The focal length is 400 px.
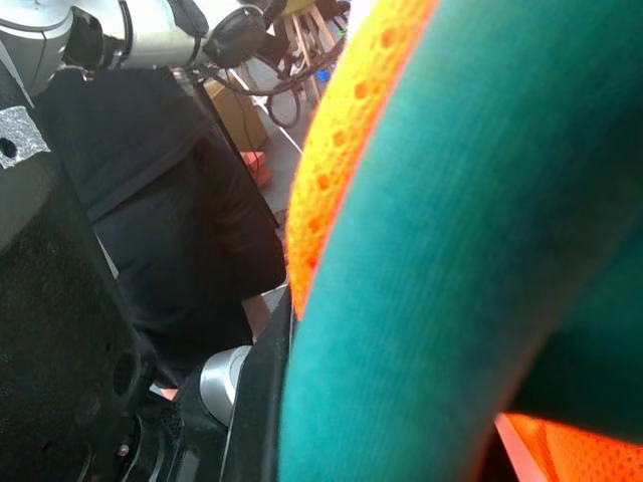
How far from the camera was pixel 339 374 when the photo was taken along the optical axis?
0.060 m

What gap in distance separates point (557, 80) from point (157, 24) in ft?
1.157

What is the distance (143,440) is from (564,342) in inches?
9.86

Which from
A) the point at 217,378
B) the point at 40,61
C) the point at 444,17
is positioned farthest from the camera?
the point at 217,378

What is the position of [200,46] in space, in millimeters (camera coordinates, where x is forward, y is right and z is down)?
(364, -107, -180)

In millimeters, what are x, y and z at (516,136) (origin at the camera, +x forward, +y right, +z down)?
(54, 27, -14)

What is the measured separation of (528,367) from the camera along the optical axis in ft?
0.216

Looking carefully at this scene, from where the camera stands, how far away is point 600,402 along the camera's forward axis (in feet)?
0.210

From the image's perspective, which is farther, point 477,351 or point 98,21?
point 98,21

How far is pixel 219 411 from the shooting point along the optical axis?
0.330m

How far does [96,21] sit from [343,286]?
12.33 inches

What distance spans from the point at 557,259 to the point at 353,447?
0.042m

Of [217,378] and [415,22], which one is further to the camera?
[217,378]

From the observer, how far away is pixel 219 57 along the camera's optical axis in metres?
0.390

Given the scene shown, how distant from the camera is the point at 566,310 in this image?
6.2 cm

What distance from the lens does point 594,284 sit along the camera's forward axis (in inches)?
2.38

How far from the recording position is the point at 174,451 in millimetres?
251

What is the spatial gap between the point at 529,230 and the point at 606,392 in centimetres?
3.2

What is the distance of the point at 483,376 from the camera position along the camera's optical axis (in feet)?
0.204

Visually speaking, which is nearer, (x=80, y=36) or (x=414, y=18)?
(x=414, y=18)

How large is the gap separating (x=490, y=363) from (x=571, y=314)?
0.58 inches

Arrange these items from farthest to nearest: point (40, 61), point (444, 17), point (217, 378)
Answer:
point (217, 378) → point (40, 61) → point (444, 17)

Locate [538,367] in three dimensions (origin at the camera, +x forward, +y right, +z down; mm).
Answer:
(66, 37, 21)
